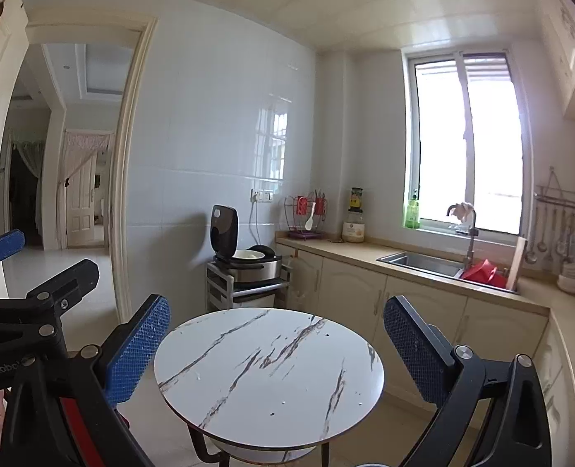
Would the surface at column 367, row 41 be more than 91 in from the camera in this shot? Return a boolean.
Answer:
false
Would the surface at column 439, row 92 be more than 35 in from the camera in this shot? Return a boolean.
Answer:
true
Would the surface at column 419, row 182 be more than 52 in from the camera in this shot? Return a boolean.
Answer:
true
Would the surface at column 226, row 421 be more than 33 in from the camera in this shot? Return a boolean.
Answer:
false
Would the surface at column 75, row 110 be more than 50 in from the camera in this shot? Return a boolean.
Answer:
true
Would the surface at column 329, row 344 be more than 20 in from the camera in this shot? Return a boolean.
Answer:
true
